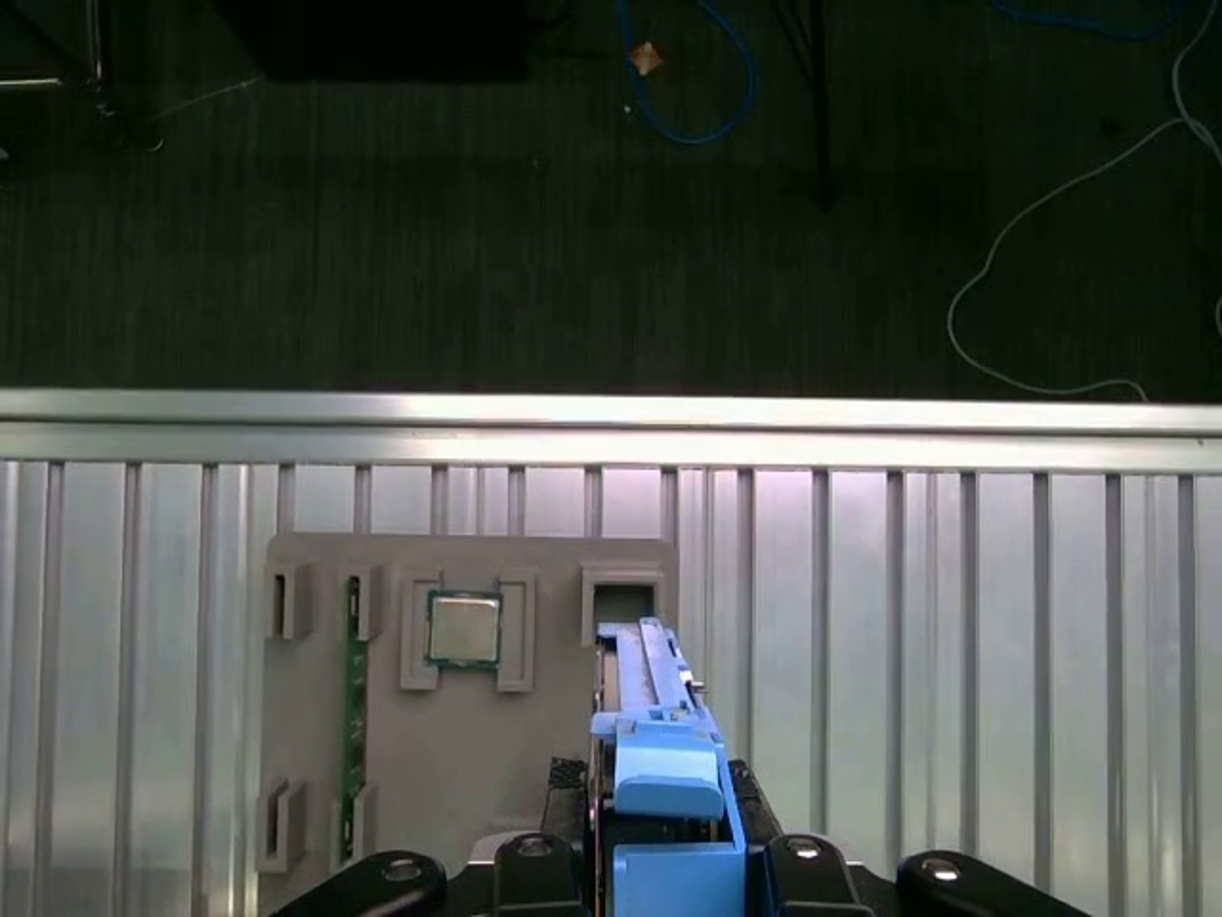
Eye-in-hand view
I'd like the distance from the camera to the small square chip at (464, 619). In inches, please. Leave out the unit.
14.5
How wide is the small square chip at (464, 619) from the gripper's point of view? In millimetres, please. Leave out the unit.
34
